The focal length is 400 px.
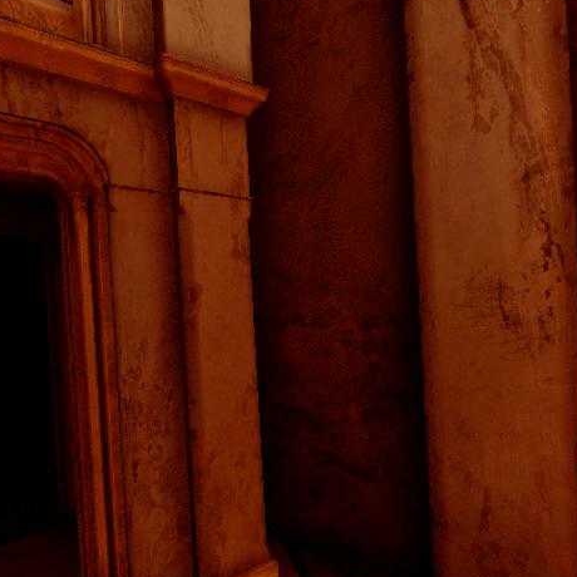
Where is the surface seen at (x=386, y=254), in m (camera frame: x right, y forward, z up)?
(0.98, 4.13, 0.33)

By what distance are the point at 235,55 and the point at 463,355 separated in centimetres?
321

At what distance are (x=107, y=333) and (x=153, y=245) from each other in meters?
0.78

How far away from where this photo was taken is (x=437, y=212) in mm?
3610

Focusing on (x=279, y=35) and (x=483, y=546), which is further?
(x=279, y=35)

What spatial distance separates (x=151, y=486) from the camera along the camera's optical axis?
2.97 metres

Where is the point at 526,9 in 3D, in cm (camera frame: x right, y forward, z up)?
(181, 337, 211)

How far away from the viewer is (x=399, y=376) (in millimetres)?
4015

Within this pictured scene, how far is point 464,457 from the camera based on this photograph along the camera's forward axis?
3.39 meters

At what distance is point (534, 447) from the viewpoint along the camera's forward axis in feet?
10.4

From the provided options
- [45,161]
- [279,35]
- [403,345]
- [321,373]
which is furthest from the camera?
[279,35]

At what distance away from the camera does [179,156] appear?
3250 millimetres

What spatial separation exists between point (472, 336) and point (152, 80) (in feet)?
10.8

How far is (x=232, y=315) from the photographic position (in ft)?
11.2

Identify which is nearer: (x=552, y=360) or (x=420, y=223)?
(x=552, y=360)

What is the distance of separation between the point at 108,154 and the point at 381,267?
2669mm

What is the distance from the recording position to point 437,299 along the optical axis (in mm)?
3570

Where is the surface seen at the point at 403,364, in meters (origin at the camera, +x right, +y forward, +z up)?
(1.13, 4.00, -0.77)

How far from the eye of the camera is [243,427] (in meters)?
3.36

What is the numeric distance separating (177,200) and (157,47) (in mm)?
1221

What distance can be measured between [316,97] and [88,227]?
285 centimetres

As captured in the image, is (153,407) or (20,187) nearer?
(153,407)

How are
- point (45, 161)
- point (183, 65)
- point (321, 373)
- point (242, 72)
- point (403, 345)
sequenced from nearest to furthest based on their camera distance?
point (45, 161), point (183, 65), point (242, 72), point (403, 345), point (321, 373)
